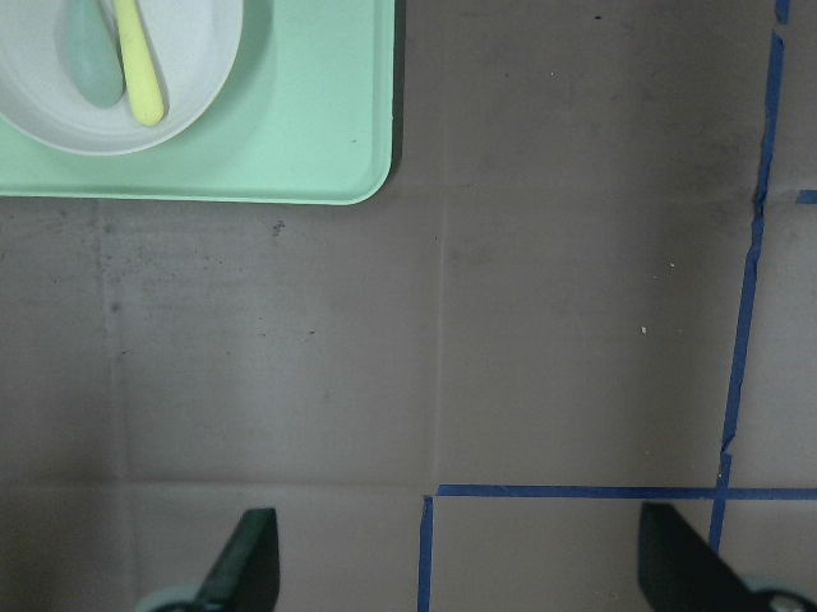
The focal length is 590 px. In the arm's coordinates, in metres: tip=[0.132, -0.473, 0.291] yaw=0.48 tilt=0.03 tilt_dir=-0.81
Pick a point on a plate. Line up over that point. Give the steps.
Plate: at (194, 35)
Going straight down, the gripper lands at: (427, 334)
Offset right in the image ≈ -0.155 m
Offset up in the image ≈ 0.216 m
Image right, in the arm's axes = (cos(yaw), sin(yaw)) = (cos(0.48), sin(0.48)) = (0.887, 0.462)
Image up, in the arm's axes = (-sin(yaw), cos(yaw)) = (-0.462, 0.887)
Move = offset right × image right + offset up × image up = -0.155 × (0.887, 0.462) + 0.216 × (-0.462, 0.887) = (-0.237, 0.120) m
Target = tip + move = (0.132, -0.473) + (-0.237, 0.120) = (-0.105, -0.353) m
Distance to move = √((-0.237)² + 0.120²) = 0.266 m
Already lined up (within 0.02 m)? 0.266 ≥ 0.02, so no
